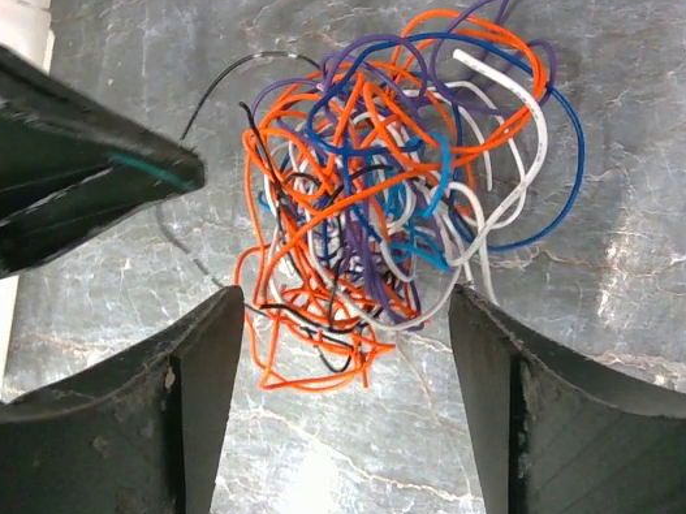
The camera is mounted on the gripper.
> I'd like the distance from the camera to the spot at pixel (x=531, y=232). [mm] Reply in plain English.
From the lens, the spot at pixel (x=531, y=232) is about 192 millimeters away.
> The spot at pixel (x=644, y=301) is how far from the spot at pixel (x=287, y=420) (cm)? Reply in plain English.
The estimated distance from the spot at pixel (x=644, y=301) to the spot at pixel (x=287, y=420) is 16.7 centimeters.
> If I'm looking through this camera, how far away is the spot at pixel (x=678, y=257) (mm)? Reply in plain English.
The range from the camera to the spot at pixel (x=678, y=257) is 175 millimeters.
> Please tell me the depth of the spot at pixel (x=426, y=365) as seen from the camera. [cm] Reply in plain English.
The z-distance from the camera to the spot at pixel (x=426, y=365) is 21.9 centimeters.
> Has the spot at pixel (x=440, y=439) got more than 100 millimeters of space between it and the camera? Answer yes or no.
Yes.
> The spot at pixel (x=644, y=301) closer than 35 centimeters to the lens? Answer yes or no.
Yes.
